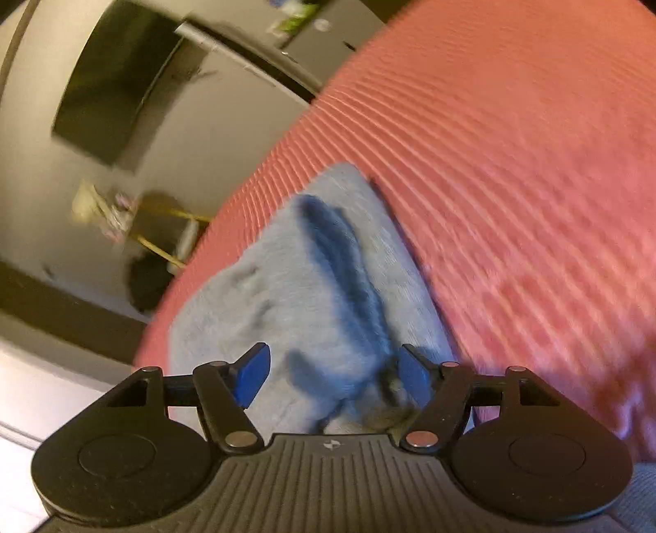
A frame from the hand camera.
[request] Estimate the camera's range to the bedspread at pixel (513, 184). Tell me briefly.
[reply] The camera is 0.169 metres from the bedspread at pixel (513, 184).
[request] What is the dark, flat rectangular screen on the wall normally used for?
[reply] It is normally used for watching shows and videos.
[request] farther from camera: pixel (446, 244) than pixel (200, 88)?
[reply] Nope
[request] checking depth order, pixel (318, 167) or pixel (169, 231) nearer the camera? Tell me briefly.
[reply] Pixel (318, 167), by the look of it.
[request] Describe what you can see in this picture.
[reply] Your black gripper with blue fingertips is at a folded grey-blue cloth lying on a ribbed coral-pink fabric surface, with a dark screen on a pale wall in the blurry background.
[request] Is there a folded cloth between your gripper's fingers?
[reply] Yes, there is.
